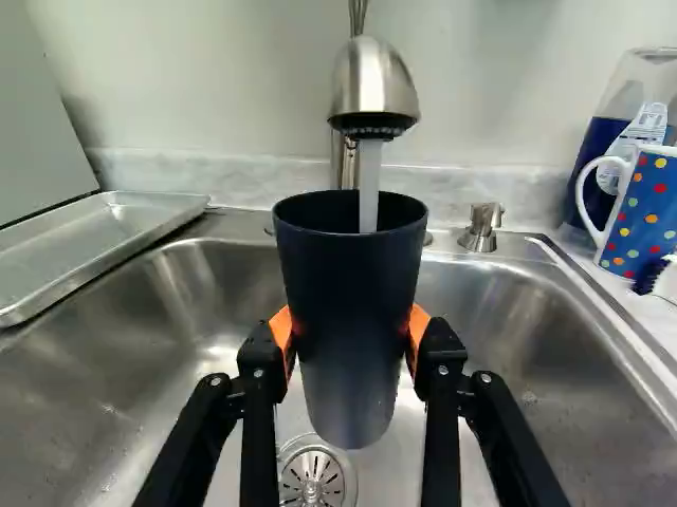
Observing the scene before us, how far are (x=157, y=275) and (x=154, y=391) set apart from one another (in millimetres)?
166

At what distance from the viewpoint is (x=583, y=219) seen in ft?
1.058

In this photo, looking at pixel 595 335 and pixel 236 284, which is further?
pixel 236 284

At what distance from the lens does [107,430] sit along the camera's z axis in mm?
295

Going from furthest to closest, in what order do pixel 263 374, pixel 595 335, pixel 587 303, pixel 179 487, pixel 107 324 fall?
pixel 107 324 > pixel 587 303 > pixel 595 335 > pixel 263 374 > pixel 179 487

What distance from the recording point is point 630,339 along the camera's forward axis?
0.729 ft

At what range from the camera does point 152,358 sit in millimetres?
347

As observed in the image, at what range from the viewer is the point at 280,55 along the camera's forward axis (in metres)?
0.374

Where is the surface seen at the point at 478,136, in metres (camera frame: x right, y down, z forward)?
(0.204, -0.200, 0.391)

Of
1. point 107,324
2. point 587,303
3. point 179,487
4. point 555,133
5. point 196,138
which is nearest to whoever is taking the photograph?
point 179,487

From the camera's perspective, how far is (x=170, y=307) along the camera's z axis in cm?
36.7

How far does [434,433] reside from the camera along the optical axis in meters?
0.096

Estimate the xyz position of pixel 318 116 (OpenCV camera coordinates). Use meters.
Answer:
(-0.047, -0.242, 0.410)

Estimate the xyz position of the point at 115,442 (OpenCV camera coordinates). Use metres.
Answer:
(-0.286, 0.219, 0.302)

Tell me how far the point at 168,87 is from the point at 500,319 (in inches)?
25.20

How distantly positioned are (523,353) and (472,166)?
0.944ft

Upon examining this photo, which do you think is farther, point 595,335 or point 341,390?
point 595,335

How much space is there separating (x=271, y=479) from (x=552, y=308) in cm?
33.5

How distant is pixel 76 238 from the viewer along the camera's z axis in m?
0.377

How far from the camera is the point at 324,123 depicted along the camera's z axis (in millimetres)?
414

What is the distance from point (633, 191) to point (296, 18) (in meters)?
0.476

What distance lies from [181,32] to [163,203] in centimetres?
27.6

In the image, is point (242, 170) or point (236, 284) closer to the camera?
point (236, 284)
